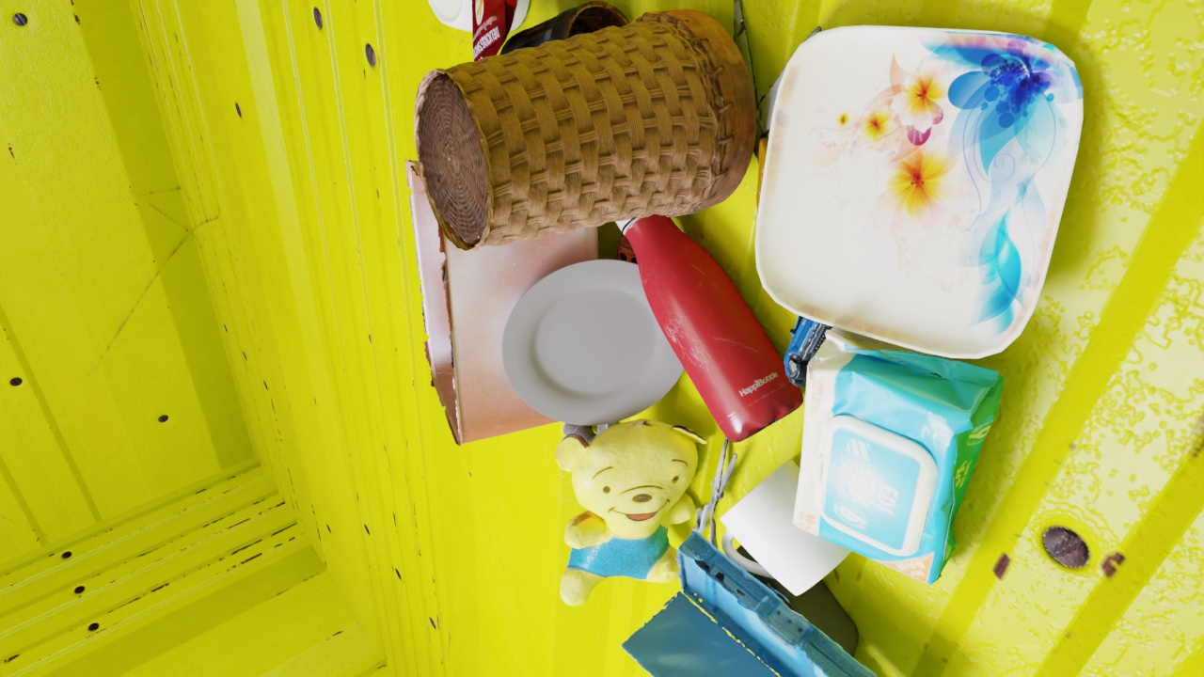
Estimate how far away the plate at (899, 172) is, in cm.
53.0
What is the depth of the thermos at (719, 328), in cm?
73.1
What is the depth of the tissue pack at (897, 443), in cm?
60.7
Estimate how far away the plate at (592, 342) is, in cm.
80.6
